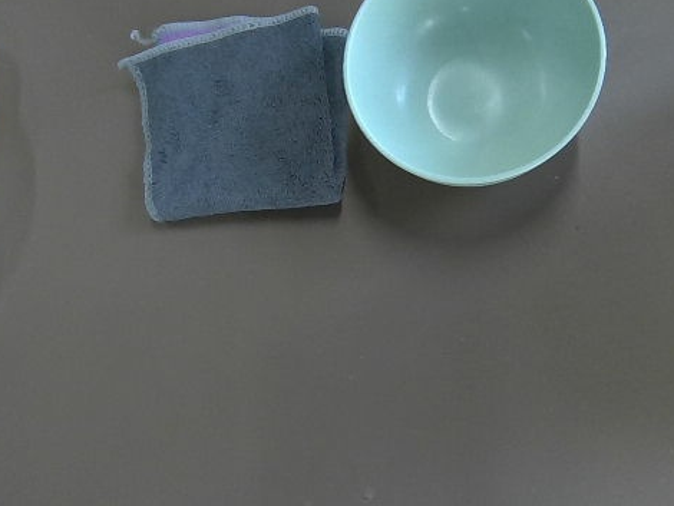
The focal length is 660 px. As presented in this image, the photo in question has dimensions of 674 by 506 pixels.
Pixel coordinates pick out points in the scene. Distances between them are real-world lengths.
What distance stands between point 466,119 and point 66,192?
263mm

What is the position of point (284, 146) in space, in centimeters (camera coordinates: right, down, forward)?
(-3.2, -6.5, 41.2)

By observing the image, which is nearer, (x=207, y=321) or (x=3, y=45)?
(x=207, y=321)

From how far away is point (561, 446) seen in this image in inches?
13.97

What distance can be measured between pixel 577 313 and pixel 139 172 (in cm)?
28.6

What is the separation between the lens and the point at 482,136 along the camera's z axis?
384 millimetres

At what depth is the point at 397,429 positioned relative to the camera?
1.232 feet

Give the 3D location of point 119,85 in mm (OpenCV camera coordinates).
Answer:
(-144, -111, 453)

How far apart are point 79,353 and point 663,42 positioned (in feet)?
1.316

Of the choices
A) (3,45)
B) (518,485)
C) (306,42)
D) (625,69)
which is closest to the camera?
(518,485)

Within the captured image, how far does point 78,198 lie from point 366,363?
219 millimetres

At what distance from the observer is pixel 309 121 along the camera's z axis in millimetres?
410

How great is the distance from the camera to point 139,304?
0.423 m

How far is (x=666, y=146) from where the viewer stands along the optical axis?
371 millimetres

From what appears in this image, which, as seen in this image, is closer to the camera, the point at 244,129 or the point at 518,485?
the point at 518,485

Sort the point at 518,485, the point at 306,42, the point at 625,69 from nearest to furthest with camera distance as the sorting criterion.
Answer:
the point at 518,485 → the point at 625,69 → the point at 306,42

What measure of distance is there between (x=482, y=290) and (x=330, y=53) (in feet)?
0.569

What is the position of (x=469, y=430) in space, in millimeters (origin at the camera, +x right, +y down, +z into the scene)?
(75, 100, 367)

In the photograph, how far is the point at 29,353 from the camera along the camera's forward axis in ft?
1.420

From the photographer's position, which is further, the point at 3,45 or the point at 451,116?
the point at 3,45

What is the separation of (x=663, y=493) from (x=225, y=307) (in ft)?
0.882

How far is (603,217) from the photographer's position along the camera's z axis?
371 mm

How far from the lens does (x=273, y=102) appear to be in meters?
0.420
